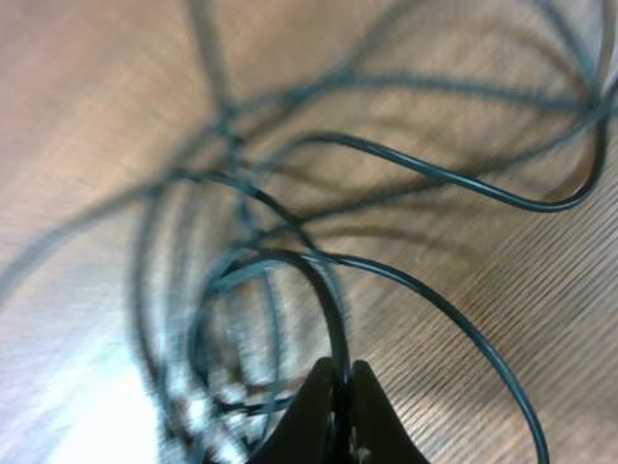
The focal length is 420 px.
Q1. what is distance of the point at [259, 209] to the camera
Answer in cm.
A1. 15.9

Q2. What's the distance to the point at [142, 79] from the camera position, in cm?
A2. 17.5

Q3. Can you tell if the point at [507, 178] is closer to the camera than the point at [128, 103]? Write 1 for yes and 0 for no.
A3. 1

